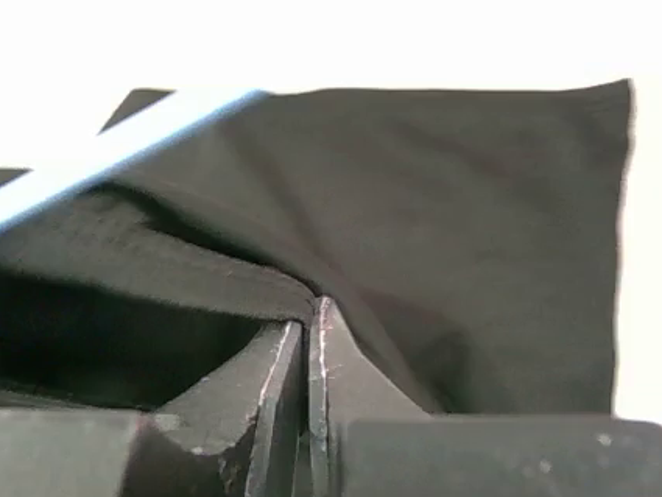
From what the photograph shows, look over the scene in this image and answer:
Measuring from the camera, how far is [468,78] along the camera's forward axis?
40.0cm

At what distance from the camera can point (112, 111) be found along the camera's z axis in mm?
503

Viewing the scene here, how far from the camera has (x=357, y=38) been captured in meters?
0.448

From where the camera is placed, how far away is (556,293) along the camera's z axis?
317 mm

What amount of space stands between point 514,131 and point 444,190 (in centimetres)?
5.6

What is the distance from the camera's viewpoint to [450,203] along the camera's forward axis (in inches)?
14.09

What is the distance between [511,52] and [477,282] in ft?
0.544

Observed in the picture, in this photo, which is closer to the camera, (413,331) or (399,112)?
(413,331)

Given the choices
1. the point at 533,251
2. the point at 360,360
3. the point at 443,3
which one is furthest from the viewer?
the point at 443,3

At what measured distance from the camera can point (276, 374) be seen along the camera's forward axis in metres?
0.095

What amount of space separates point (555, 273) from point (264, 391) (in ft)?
0.869

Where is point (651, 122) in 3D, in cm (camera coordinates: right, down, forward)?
(18.3, -7.2, 34.5)

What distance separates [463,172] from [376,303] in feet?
0.311

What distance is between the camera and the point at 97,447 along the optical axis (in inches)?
1.30

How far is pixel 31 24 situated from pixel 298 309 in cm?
59.6

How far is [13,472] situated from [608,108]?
381mm

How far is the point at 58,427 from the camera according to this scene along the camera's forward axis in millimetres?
34

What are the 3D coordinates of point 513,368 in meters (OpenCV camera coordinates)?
(0.092, 0.061, 0.308)

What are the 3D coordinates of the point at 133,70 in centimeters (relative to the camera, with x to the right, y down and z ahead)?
(-16.8, -15.1, 51.7)

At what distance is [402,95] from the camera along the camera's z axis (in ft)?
1.319

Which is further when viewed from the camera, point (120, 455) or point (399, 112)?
point (399, 112)

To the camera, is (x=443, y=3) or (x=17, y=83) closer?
(x=443, y=3)

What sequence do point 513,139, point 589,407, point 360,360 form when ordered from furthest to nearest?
point 513,139
point 589,407
point 360,360
